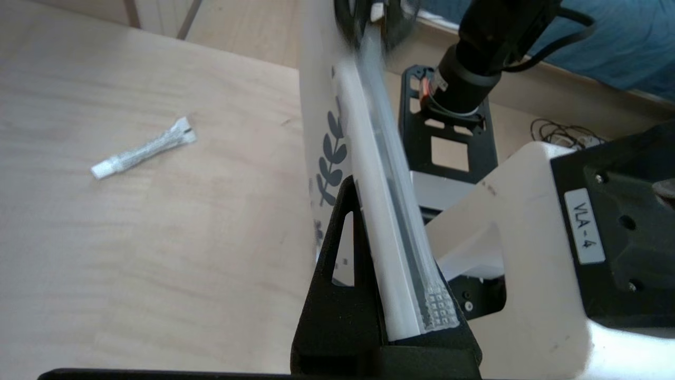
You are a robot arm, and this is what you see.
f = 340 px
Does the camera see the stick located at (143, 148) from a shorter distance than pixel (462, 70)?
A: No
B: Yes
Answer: B: Yes
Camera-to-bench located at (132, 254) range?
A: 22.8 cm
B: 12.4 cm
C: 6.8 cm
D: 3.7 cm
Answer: A: 22.8 cm
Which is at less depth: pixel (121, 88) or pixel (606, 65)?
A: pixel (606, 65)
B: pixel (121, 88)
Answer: B: pixel (121, 88)
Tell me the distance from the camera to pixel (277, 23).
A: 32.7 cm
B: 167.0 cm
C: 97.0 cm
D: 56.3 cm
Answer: B: 167.0 cm
